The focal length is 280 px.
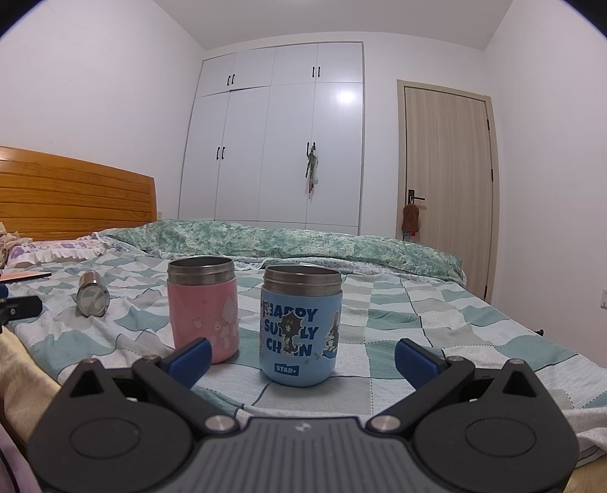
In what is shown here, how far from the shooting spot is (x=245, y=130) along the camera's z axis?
234.5 centimetres

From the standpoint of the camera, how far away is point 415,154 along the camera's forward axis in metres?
2.091

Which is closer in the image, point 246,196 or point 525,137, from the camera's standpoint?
point 525,137

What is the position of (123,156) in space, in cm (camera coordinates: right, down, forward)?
(-141.5, -90.6, 172.1)

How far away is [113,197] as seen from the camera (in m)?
1.638

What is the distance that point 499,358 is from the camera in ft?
0.938

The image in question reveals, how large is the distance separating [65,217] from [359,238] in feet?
5.530

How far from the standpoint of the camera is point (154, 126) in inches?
78.57

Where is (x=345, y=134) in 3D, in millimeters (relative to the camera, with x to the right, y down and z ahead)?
(339, -1178, 2181)

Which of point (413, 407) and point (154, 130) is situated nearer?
point (413, 407)

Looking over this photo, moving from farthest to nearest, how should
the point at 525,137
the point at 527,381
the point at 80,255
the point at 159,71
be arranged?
the point at 159,71 > the point at 525,137 > the point at 80,255 > the point at 527,381

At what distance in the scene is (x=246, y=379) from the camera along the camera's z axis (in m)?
0.267

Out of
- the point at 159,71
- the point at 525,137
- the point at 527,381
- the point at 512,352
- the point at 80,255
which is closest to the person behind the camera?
the point at 527,381

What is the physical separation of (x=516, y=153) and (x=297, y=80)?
2.029 metres

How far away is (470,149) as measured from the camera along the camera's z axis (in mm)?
1982

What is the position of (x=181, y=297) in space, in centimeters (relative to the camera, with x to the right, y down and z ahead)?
(-13.1, 2.5, 27.9)

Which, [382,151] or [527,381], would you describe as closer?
[527,381]

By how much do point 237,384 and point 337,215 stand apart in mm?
2121

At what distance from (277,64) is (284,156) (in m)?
1.052

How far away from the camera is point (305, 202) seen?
230.5 cm

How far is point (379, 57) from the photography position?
6.629 ft

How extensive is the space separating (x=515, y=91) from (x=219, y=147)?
269.6 centimetres

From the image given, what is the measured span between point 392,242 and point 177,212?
7.169 feet
